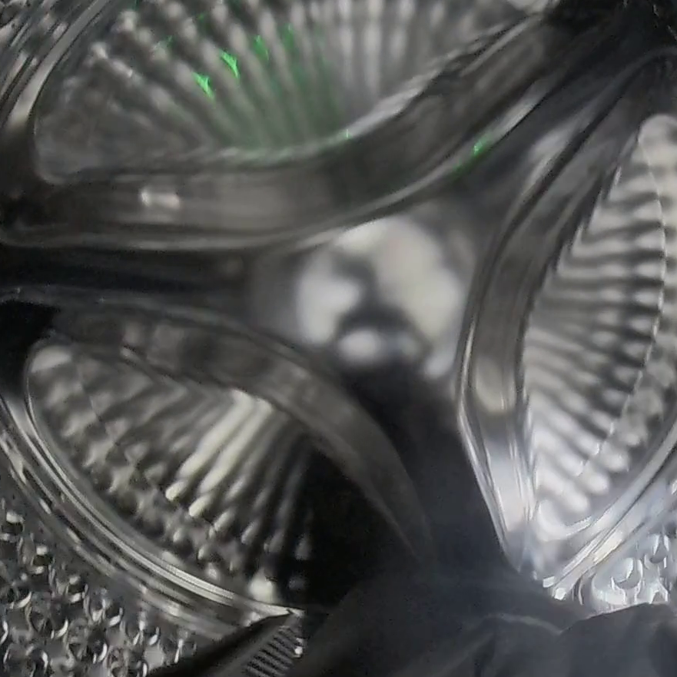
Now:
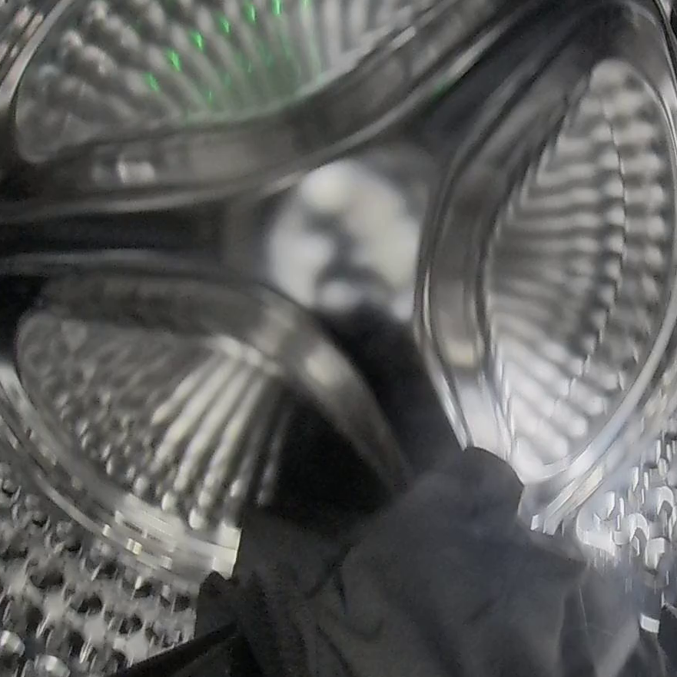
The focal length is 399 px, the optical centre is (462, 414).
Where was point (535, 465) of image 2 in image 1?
[557, 524]
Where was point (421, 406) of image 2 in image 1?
[448, 467]
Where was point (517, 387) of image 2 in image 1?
[540, 441]
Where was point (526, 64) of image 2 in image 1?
[578, 118]
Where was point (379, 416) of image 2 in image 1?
[402, 473]
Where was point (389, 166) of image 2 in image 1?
[429, 216]
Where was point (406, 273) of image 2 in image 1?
[441, 331]
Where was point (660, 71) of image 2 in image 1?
out of view
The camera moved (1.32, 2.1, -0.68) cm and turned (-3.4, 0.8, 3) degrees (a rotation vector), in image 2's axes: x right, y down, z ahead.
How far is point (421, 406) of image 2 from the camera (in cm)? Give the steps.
Match in image 1: (448, 467)
Lens distortion: small
Without the rotation = (448, 467) rotated by (3.4, -0.8, -3) degrees = (445, 444)
Shift in y = 444 − 406 = 38 px
Pixels from centre = 444 − 414 = 30 px
Depth = (focal length × move down − pixels from centre × move ahead) / shift = (399 × 2.1 − 30 × (-0.68)) / 38 = (837.9 − (-20.4)) / 38 = 858.3 / 38 = 22.6 cm
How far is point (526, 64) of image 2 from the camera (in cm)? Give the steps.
Match in image 1: (578, 118)
Lens distortion: too large to triangulate
Estimated depth ≈ 16.7 cm
